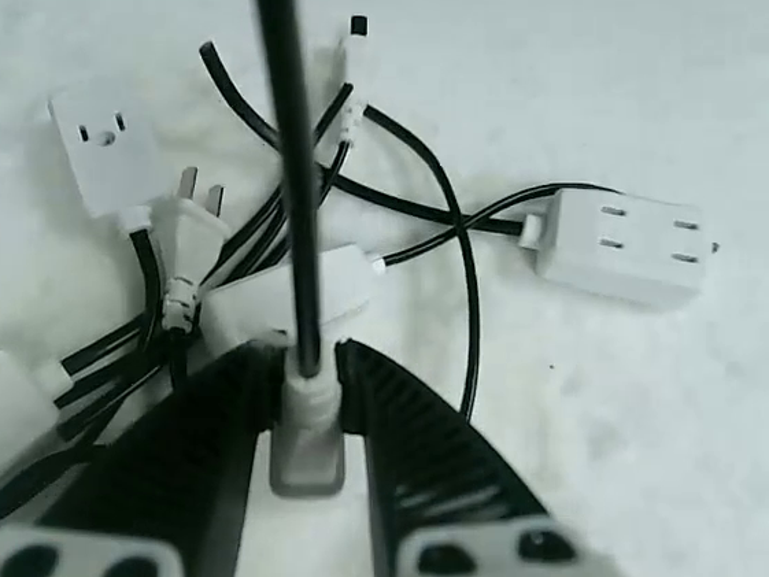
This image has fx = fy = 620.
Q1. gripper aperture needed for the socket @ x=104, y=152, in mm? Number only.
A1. 28

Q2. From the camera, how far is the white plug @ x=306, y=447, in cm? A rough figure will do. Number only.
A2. 12

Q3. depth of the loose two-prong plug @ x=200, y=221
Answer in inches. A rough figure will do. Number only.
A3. 8

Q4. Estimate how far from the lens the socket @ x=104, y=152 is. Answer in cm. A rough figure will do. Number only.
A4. 20

